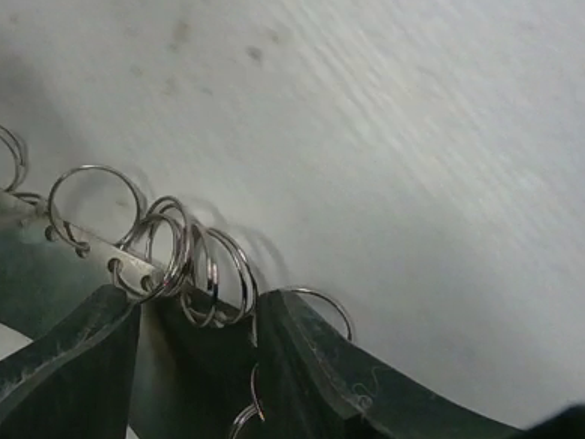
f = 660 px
Prompt: What's nearer the camera in this picture, pixel (330,358) or pixel (399,44)? Tell me briefly.
Response: Pixel (330,358) is closest.

Prompt: At what distance from the camera does pixel (38,301) appear? I need it in cm. Tell me briefly.
Response: 16.8 centimeters or so.

Prompt: How far from pixel (38,301) is pixel (456,185)? I need it in cm. Tell me briefly.
Response: It's about 11.0 centimeters.

Prompt: Need depth of pixel (456,185) from the camera. I need it in cm. Tell me briefly.
Response: I'd say 15.4 centimeters.

Prompt: From pixel (20,99), how far is pixel (330,358)? I need it in cm. Tell me briefly.
Response: It's about 11.9 centimeters.

